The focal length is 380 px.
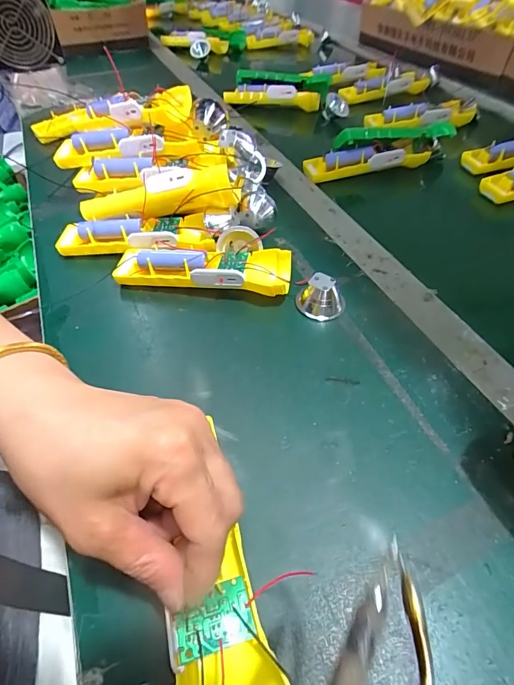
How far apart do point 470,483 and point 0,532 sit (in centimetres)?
32.8

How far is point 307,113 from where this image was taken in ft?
2.230

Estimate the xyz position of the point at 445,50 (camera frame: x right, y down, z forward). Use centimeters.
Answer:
(39.2, -60.7, 79.0)

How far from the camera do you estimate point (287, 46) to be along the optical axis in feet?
3.092

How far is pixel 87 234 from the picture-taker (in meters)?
0.386

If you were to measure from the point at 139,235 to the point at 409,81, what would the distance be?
25.40 inches

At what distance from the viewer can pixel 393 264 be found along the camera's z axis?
0.387 m

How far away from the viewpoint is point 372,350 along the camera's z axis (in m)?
0.317

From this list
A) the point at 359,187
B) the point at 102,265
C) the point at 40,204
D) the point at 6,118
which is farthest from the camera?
the point at 6,118

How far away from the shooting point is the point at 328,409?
0.929 ft

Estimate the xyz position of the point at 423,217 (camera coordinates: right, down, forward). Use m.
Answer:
(0.252, -0.188, 0.574)

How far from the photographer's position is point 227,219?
0.382m

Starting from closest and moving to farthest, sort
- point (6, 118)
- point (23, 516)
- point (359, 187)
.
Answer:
point (23, 516)
point (359, 187)
point (6, 118)

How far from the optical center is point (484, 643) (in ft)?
0.638

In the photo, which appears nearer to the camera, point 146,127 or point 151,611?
point 151,611

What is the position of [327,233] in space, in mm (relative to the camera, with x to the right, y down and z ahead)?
(79, -122, 424)

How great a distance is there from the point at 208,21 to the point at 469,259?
41.11 inches

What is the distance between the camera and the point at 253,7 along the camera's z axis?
1.191 meters

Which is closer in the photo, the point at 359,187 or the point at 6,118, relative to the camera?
the point at 359,187

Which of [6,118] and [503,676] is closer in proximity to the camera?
[503,676]

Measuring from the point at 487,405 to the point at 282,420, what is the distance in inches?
6.06

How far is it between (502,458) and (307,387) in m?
0.140

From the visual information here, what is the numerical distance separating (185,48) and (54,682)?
1.120 metres
